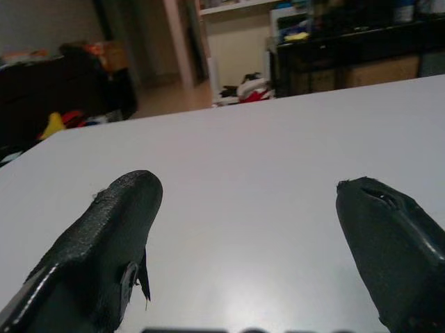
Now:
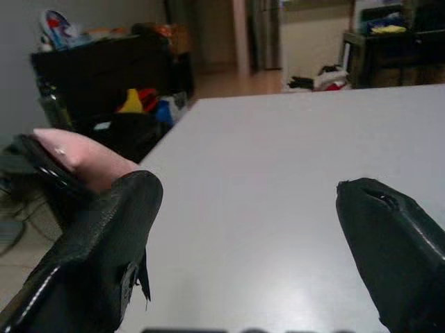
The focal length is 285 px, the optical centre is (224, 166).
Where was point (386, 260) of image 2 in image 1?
on the gripper
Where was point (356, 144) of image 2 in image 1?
[188, 168]
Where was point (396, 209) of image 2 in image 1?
on the gripper
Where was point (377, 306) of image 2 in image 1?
on the gripper
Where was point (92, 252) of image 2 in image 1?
on the gripper
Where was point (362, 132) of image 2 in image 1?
[203, 153]
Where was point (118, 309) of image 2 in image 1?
on the gripper
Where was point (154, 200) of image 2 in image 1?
on the gripper
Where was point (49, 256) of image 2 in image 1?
on the gripper
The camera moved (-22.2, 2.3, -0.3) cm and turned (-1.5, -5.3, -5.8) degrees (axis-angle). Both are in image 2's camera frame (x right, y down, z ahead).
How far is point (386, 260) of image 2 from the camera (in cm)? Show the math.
Match in image 1: it moves with the camera, so can't triangulate
Depth ≈ 7.3 cm
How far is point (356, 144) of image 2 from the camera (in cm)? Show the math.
Match in image 1: (188, 168)
Lens distortion: small
Without the rotation = (188, 168) rotated by (1.5, 5.3, 5.8) degrees = (215, 158)
Parallax in x = 215 - 356 = -141 px
Pixels from centre = 215 - 224 = -9 px
Depth = (focal length × move right - pixels from centre × move ahead) / parallax = (285 × (-22.2) - (-9) × (-0.3)) / (-141) = (-6327 - 2.7) / (-141) = -6329.7 / (-141) = 44.9 cm
